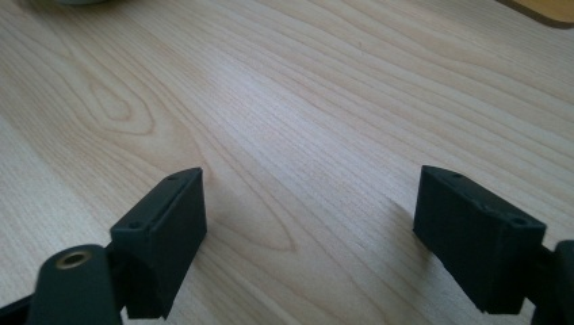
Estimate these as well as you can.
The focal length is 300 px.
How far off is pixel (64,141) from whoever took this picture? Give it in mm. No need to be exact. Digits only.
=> 123
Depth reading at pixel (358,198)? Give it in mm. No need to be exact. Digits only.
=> 112
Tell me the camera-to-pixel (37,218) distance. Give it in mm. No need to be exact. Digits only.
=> 107
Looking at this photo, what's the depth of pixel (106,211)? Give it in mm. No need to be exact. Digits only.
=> 109
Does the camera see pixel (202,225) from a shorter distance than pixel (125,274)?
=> Nope.
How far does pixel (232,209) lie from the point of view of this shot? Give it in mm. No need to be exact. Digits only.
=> 109
